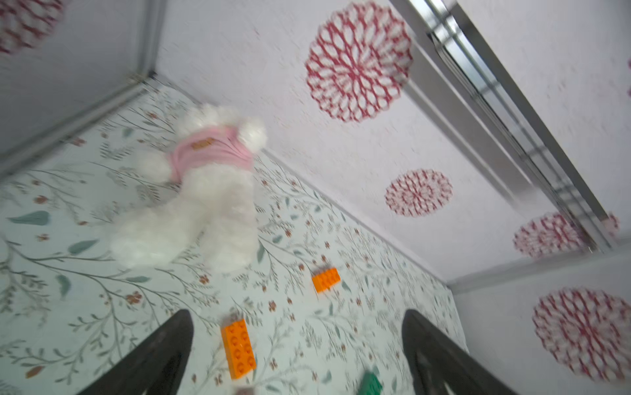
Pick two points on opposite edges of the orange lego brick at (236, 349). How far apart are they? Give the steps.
Actual span: about 3.4 cm
Edges: (226, 353), (250, 346)
Span in the image = sqrt((250 - 226)^2 + (353 - 346)^2) = 25 px
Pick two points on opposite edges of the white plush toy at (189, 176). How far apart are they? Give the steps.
Actual span: about 23.0 cm
Edges: (184, 249), (195, 107)
Span in the image = sqrt((195 - 184)^2 + (249 - 107)^2) = 142 px
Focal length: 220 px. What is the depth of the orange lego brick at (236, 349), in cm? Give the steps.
Distance from the camera = focal length * actual span / span in the image = 220 * 3.4 / 25 = 29.9 cm
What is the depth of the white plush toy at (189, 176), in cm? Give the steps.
Distance from the camera = focal length * actual span / span in the image = 220 * 23.0 / 142 = 35.6 cm
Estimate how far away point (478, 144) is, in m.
0.515
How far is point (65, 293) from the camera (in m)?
0.258
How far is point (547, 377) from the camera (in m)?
0.607
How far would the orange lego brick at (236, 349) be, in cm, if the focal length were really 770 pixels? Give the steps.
Distance from the camera = focal length * actual span / span in the image = 770 * 3.4 / 25 = 104.7 cm
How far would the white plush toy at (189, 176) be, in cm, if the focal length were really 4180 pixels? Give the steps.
Distance from the camera = focal length * actual span / span in the image = 4180 * 23.0 / 142 = 677.0 cm
